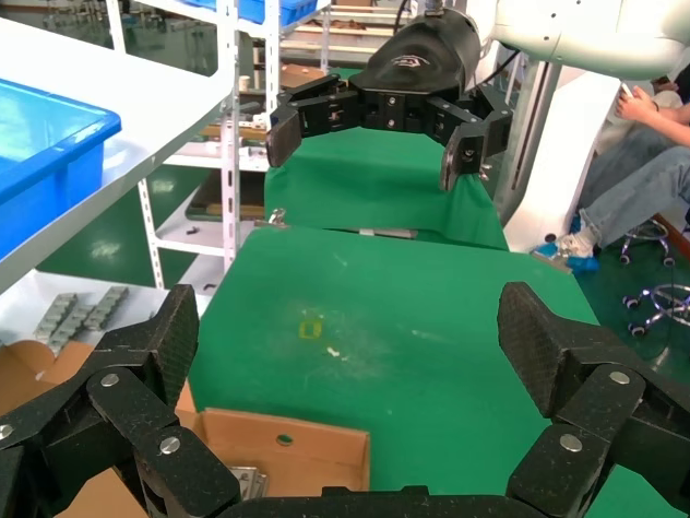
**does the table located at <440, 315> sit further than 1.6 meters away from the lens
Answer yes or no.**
No

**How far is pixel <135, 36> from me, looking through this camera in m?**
About 4.58 meters

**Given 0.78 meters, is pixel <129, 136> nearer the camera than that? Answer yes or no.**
Yes

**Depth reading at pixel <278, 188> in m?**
About 1.37 meters

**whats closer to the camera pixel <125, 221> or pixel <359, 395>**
Pixel <359, 395>

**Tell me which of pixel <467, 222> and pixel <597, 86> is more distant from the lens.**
Pixel <597, 86>

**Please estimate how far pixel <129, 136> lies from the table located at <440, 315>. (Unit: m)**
About 0.49 meters

